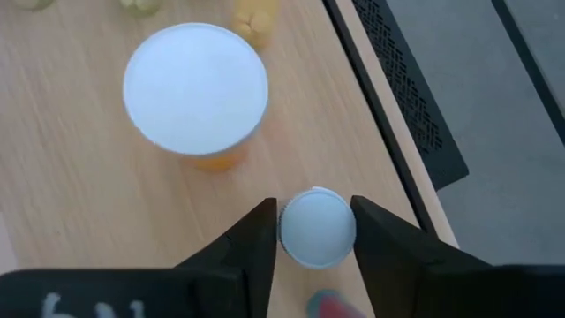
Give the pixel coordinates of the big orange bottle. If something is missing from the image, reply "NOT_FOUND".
(x=195, y=88)
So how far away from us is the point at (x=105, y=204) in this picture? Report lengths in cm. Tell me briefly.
Estimated at 14.0 centimetres.
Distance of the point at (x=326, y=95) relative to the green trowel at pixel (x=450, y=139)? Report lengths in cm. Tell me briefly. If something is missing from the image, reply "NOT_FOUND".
NOT_FOUND
